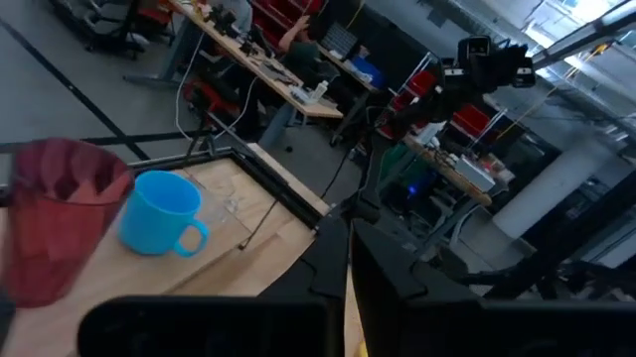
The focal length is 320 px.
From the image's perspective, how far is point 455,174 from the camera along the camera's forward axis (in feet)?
8.68

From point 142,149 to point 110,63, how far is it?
1423 mm

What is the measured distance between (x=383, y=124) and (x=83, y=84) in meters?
2.87

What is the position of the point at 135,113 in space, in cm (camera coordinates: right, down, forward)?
(-161.0, -59.8, 278.2)

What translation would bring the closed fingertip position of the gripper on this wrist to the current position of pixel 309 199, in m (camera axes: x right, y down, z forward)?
(-0.044, 0.036, 0.887)

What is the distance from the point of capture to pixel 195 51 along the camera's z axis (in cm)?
340.6

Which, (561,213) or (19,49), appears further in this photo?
(561,213)

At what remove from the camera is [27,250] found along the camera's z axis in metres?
0.29

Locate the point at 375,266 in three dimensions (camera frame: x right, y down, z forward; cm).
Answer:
(1.3, 1.9, 7.4)

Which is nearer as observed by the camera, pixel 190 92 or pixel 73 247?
pixel 73 247

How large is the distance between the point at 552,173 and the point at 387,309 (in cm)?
574.6

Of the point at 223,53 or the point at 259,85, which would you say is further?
the point at 223,53

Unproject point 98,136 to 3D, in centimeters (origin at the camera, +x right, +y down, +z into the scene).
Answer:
(-160.7, -33.2, 231.0)

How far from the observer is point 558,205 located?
478.5 cm

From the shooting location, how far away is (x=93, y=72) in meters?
2.90

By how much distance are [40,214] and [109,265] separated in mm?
159

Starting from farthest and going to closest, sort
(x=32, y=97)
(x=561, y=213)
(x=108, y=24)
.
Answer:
1. (x=561, y=213)
2. (x=108, y=24)
3. (x=32, y=97)

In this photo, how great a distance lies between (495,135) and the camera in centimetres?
481.1

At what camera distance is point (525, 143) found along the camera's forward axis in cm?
475.3

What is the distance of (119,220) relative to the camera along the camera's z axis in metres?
0.47

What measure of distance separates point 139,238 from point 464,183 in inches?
103.15

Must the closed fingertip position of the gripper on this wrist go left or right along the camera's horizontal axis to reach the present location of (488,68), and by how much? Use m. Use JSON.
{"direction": "right", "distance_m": 0.274}

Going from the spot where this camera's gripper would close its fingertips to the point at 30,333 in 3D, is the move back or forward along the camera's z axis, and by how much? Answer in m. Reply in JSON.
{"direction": "forward", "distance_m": 0.197}

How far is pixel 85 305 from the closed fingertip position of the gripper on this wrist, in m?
0.38

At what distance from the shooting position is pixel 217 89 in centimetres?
321.8

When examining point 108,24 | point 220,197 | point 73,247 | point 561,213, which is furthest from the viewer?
point 561,213

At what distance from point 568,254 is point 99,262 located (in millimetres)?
837
